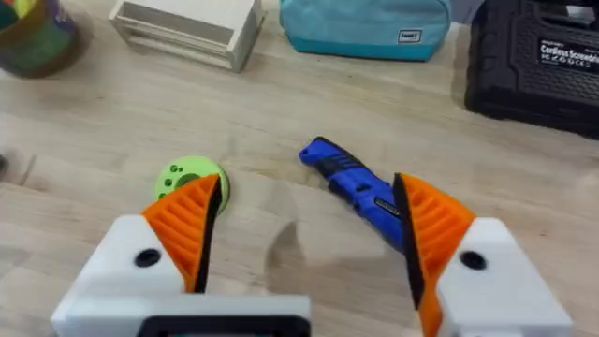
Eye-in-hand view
How far does the screwdriver near 354,183 lie from the point of view of this shot? around 416 mm
How far does the spot at 34,209 lie from the point of view of this shot? around 439 mm
How far does the spot at 286,30 lie from the point of view of this shot? around 496 mm
How far does the spot at 509,18 lie from the point of view of this shot? around 463 mm
How far does the spot at 556,14 lie from the point of view of this shot? around 468 mm
How far does the spot at 511,120 lie from the point of view of this shot? around 485 mm
distance from camera to the spot at 289,44? around 522 mm
Estimate how far from the lens the spot at 458,149 is. around 472 mm
